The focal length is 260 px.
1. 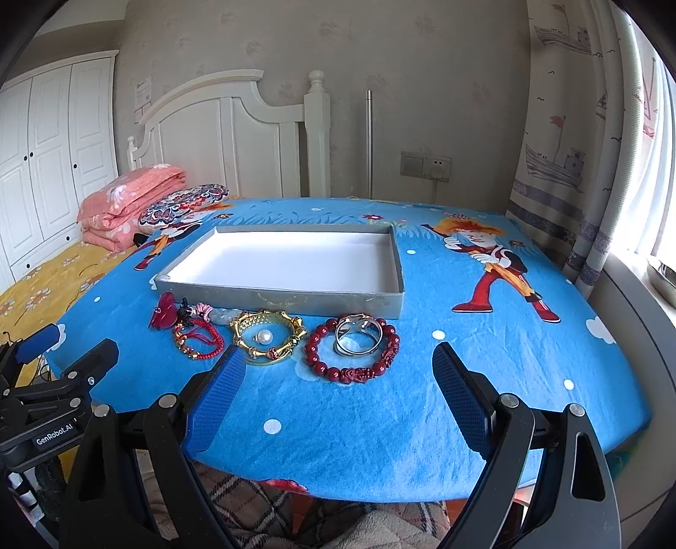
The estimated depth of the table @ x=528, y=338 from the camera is 0.214 m.
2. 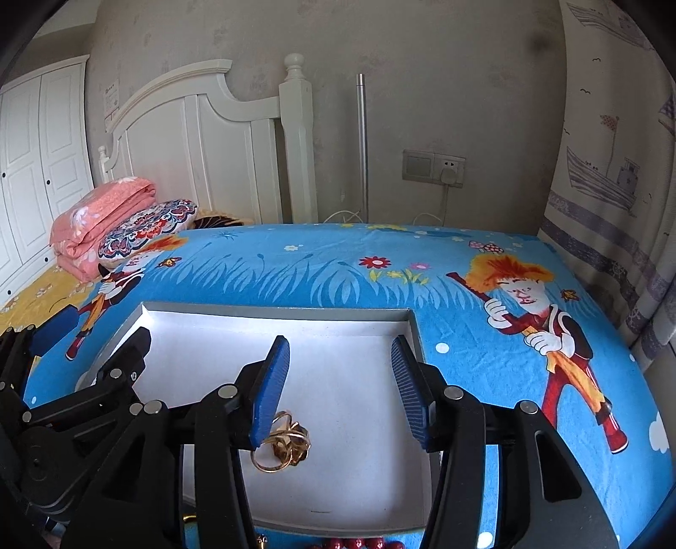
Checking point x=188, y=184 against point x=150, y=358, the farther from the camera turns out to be point x=188, y=184.
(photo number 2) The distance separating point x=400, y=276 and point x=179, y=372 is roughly 0.264 m.
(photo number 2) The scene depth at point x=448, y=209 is 0.686 m.
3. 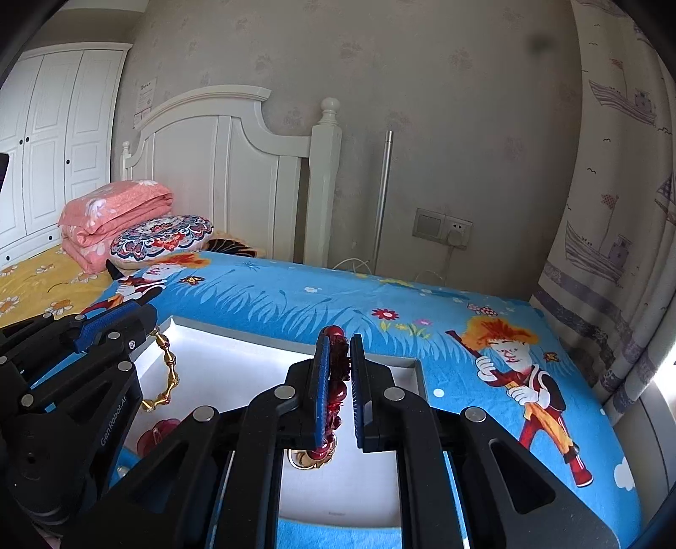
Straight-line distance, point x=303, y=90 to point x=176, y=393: 0.911 m.
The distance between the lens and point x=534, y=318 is 0.413 m.
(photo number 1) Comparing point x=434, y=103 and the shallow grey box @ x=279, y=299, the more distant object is point x=434, y=103.
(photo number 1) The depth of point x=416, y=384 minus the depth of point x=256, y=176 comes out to -0.820 m.
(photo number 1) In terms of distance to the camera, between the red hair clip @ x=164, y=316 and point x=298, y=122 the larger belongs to point x=298, y=122.
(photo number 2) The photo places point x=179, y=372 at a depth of 0.191 m.
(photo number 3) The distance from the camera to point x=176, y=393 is 0.199 m.
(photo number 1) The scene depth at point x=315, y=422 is 0.162 m.
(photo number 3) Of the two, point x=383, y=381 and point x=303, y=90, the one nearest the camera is point x=383, y=381.
